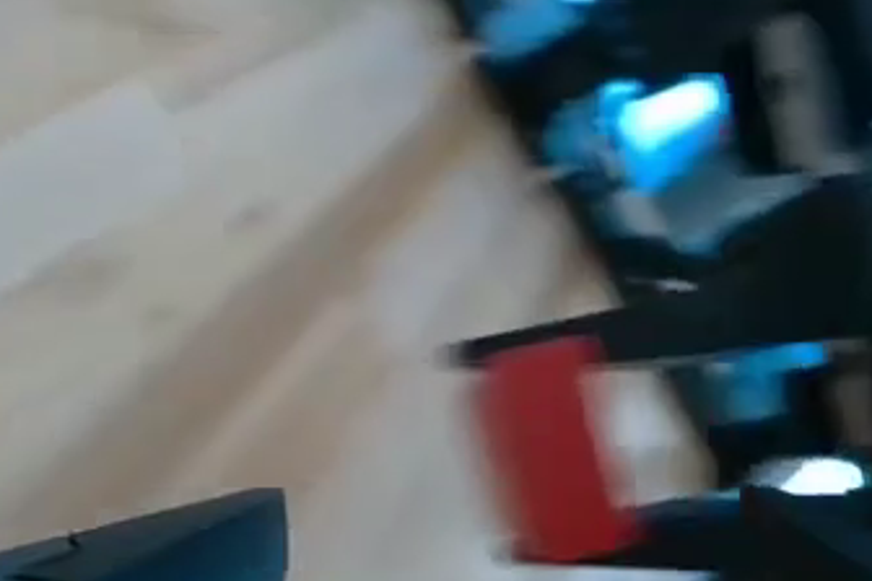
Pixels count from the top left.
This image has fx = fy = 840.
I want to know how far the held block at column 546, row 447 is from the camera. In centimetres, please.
about 15.2 centimetres
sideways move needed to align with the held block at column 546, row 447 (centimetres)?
right by 1.0 centimetres
